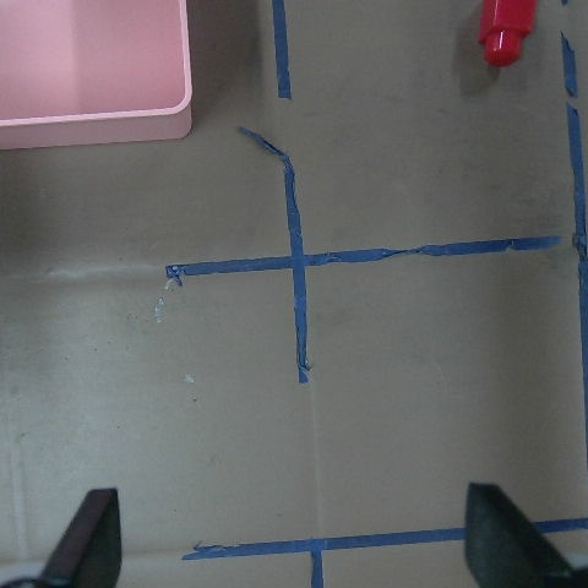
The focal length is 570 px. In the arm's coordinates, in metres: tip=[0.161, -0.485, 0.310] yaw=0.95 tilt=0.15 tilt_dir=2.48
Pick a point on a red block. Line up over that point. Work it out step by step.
Red block: pixel (501, 33)
Spot straight below the gripper: (262, 378)
Offset right in the picture ~ 0.191 m
Offset up in the picture ~ 0.267 m
Picture right, in the arm's axes = (cos(yaw), sin(yaw)) = (cos(0.95), sin(0.95)) = (0.582, 0.813)
Picture up, in the arm's axes = (-sin(yaw), cos(yaw)) = (-0.813, 0.582)
Move = offset right * picture right + offset up * picture up = 0.191 * (0.582, 0.813) + 0.267 * (-0.813, 0.582) = (-0.106, 0.311) m
New position = tip + move = (0.161, -0.485) + (-0.106, 0.311) = (0.055, -0.174) m
Length of the move = sqrt((-0.106)**2 + 0.311**2) = 0.329 m
Lined up already (within 0.02 m)? 0.329 >= 0.02, so no
